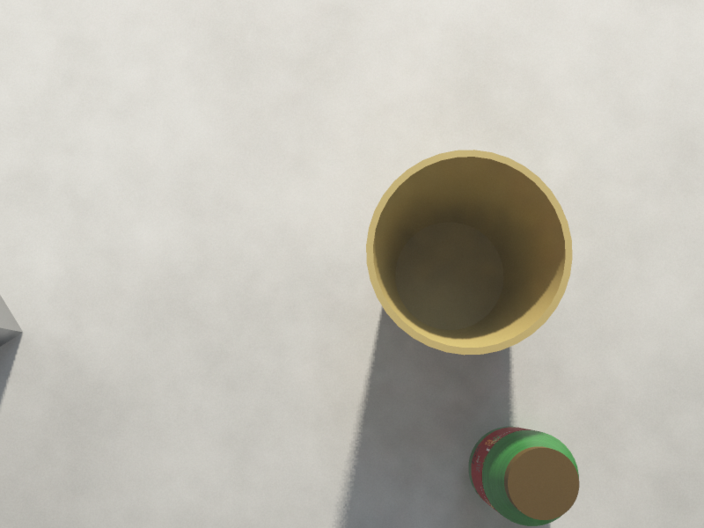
(1) Any idea how far the cup @ (469, 252) is from the bottle @ (524, 475) in centimeters? Return JSON.
Solution: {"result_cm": 15.4}
(2) what is distance of the bottle @ (524, 475) to the camera
[centimeters] Return JSON.
Solution: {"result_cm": 53.0}
(3) How far away from the viewer does the cup @ (469, 252) sit in centimeters? Return JSON.
Solution: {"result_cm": 65.1}
(4) From where the camera sits, does point (533, 159) lie nearer than point (567, 272)? Return JSON.
Solution: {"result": false}
(5) Please report the distance between the lens and point (515, 348). [centimeters] Return JSON.
Solution: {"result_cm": 64.9}
(6) distance camera point (40, 455)
[centimeters] Return JSON.
Solution: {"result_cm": 64.4}
(7) If you measured straight from point (533, 159) to point (567, 272) with a ruler, what would you get in centimeters? Return JSON.
Solution: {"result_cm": 13.4}
(8) How far is point (575, 387) from where the picture was taken in centimeters? Return JSON.
Solution: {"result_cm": 64.7}
